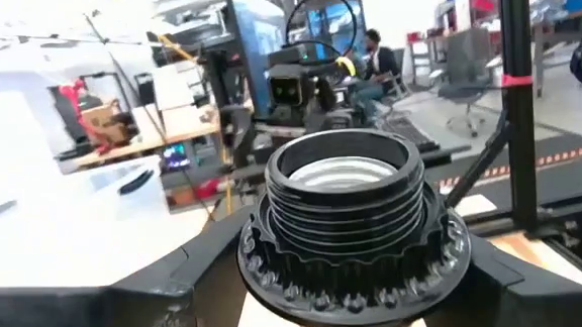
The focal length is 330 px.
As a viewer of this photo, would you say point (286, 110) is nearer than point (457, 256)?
No

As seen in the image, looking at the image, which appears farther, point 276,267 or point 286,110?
point 286,110

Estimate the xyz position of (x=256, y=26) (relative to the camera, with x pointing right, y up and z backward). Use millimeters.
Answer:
(-102, 402, -960)

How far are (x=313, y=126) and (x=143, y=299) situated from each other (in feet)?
1.389

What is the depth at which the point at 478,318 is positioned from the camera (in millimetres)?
63

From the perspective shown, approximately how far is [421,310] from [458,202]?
2.137ft

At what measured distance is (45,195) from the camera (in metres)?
0.895

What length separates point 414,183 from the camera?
75 mm

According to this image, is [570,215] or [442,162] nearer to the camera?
[570,215]

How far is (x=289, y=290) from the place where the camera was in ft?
0.246

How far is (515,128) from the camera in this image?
21.82 inches

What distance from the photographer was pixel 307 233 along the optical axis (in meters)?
0.075

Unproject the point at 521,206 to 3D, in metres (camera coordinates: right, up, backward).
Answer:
(0.438, -0.081, -0.600)

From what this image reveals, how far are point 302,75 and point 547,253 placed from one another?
54.4 centimetres

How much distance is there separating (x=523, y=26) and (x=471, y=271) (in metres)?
0.604

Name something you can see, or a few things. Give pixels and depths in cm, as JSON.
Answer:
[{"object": "ribbed collar", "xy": [264, 263], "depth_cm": 8.0}, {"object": "dark threaded socket", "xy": [345, 196], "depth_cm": 7.1}]

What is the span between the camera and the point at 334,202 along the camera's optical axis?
72mm

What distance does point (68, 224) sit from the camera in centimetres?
68.8
